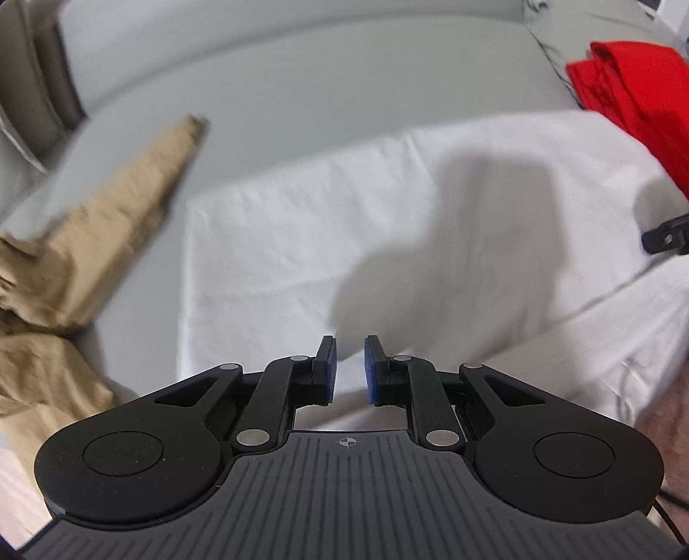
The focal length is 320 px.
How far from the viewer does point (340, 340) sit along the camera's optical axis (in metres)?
0.177

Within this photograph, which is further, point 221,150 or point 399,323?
point 221,150

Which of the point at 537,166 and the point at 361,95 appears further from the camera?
the point at 361,95

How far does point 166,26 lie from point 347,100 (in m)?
0.396

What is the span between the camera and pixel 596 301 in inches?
6.84

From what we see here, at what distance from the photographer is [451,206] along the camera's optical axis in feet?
0.719

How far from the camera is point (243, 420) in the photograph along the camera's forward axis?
0.216 feet

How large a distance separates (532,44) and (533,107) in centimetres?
19.8

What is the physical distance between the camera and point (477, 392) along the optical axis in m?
0.077

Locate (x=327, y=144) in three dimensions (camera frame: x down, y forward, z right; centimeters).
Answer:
(-11.0, 26.4, -1.9)

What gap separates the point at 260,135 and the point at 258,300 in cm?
18.0

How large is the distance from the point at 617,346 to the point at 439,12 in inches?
20.54

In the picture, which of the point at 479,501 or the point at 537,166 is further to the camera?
the point at 537,166

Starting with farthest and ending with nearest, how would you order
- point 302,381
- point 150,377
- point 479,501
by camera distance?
point 150,377 > point 302,381 > point 479,501

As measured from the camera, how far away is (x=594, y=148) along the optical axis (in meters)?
0.222

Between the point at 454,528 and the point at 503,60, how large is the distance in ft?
1.475

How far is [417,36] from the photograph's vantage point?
13.48 inches

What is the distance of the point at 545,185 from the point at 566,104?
160 millimetres

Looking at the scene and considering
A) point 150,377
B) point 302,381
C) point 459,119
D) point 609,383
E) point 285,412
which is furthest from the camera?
point 459,119

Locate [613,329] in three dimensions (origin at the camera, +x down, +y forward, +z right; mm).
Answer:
(39, 157, 176)

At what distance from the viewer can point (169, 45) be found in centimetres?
38.2

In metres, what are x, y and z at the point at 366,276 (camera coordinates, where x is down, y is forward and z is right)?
(0.003, 0.196, 0.011)

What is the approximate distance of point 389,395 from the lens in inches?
3.95
